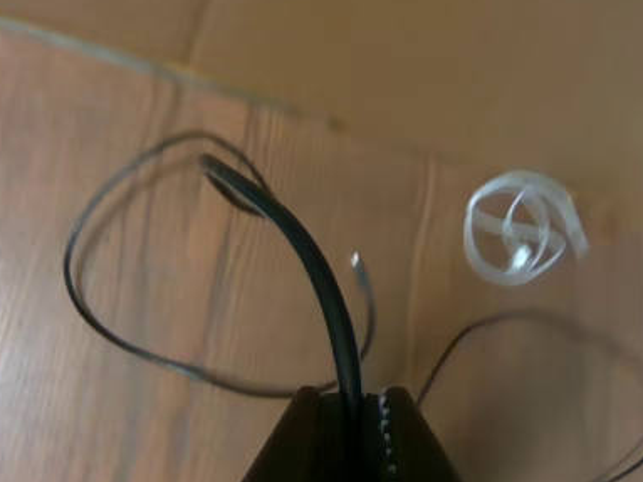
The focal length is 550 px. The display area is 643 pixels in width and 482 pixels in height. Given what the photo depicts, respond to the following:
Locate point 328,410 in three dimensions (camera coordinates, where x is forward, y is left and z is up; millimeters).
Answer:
(86, -1, -26)

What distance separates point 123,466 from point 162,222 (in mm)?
193

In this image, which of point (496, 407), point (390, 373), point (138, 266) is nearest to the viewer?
point (138, 266)

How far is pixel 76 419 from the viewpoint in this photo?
0.425 m

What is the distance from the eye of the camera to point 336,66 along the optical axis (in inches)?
17.61

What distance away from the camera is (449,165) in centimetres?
58.9

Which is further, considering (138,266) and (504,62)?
(138,266)

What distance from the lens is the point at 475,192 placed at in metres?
0.595

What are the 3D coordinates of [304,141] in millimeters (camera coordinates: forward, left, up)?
(531, 15, 96)

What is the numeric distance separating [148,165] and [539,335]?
1.450 ft

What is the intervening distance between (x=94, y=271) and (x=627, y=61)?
43.6 cm

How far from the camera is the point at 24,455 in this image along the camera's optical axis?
0.410m

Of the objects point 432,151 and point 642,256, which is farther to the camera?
point 642,256

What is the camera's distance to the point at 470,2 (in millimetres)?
346

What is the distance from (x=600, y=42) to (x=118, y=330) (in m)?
0.420

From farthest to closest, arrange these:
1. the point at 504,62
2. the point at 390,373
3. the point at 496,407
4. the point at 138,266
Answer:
the point at 496,407 → the point at 390,373 → the point at 138,266 → the point at 504,62

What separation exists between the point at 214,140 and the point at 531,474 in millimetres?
465

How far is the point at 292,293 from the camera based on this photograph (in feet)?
1.646

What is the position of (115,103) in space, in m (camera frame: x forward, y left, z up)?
(0.473, 0.176, 0.118)

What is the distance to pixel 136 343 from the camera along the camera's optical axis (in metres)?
0.449

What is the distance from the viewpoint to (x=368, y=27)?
39.0cm

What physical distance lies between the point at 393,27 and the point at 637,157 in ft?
0.983

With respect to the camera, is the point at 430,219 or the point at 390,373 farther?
the point at 430,219
